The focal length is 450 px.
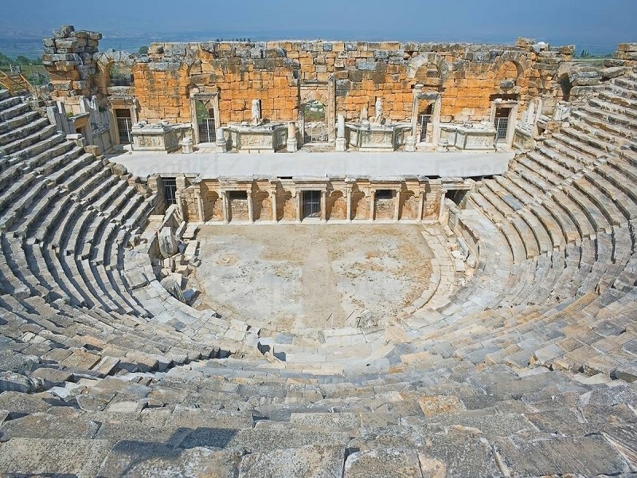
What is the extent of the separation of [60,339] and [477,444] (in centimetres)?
569

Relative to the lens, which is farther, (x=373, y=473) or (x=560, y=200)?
(x=560, y=200)

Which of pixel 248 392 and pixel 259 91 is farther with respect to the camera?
pixel 259 91

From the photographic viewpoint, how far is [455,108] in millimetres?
20969

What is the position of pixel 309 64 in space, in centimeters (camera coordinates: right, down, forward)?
(-43, -824, 2142)

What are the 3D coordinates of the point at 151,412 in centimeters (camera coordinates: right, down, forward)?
(-159, 165, 431)

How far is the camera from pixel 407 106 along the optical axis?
819 inches

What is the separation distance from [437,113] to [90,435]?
1973 cm

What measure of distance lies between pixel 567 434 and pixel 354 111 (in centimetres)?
1877

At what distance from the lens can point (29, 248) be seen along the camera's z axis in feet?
32.2

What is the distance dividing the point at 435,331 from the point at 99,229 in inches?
361

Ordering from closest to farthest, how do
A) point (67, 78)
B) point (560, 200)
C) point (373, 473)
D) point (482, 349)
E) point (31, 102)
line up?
point (373, 473)
point (482, 349)
point (560, 200)
point (31, 102)
point (67, 78)

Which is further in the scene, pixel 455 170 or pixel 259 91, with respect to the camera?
pixel 259 91

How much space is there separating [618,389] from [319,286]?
833cm

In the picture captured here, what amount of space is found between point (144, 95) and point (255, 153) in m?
6.01

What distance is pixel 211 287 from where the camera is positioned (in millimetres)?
12188

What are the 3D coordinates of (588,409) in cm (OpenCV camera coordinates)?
(239, 151, 401)

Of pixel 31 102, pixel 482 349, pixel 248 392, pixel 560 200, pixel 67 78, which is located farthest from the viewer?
pixel 67 78

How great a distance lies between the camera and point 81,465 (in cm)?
294

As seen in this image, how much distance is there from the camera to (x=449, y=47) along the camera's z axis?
22719 millimetres

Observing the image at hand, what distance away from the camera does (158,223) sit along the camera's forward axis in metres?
14.4

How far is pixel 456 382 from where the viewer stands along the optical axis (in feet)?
18.4

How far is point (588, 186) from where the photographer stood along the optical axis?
12625 mm
